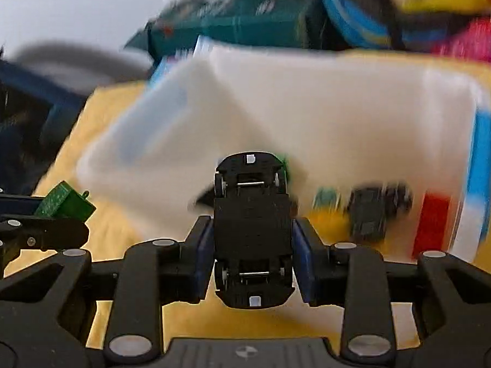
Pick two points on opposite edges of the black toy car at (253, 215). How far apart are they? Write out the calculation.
Physical span ≈ 5.6 cm
Opposite edges: (253, 153), (253, 308)
Span in the image = 308 - 153 = 155 px
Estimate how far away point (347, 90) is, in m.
0.320
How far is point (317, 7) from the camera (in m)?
0.537
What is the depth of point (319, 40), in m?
0.525
